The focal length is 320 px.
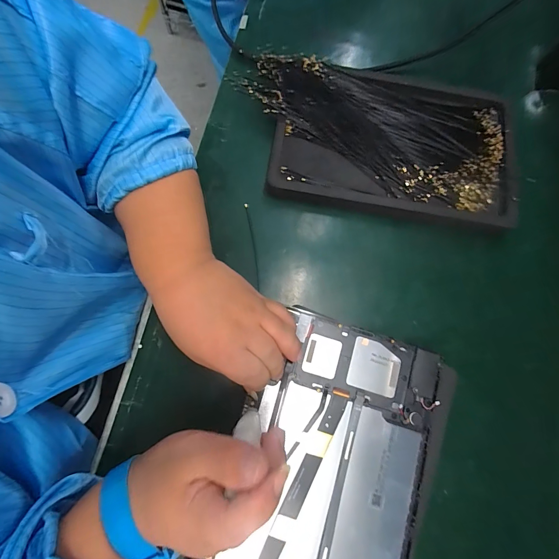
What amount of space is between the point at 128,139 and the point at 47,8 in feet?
0.232

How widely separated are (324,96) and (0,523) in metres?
0.420

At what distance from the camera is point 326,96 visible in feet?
1.078

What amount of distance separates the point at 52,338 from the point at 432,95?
424mm

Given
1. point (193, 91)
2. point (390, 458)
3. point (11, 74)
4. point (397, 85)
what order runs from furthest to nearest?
point (193, 91) > point (397, 85) > point (390, 458) > point (11, 74)

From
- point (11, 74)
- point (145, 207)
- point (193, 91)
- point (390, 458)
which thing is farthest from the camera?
point (193, 91)

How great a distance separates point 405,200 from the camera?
31.7 cm

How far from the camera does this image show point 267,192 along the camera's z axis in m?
0.316

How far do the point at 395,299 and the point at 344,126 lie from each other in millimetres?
185

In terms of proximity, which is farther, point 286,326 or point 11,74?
point 286,326

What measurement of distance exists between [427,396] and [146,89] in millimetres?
317

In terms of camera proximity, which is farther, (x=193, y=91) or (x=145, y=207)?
(x=193, y=91)

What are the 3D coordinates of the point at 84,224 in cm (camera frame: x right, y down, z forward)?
(-13.3, -3.7, 21.5)

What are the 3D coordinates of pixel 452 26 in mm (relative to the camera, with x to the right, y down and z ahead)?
(225, -329, 411)

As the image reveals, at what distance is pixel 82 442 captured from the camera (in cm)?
24.9

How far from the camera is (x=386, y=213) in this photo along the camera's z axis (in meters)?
0.311

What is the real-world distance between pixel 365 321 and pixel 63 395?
251 millimetres

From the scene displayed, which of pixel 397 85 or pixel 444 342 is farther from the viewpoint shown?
pixel 397 85

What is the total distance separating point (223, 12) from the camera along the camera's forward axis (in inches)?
24.75

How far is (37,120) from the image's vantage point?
0.170 meters

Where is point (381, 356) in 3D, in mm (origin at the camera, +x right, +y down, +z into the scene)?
(87, 66, 269)

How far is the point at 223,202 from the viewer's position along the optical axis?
0.323 metres

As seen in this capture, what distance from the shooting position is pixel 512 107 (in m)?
0.348
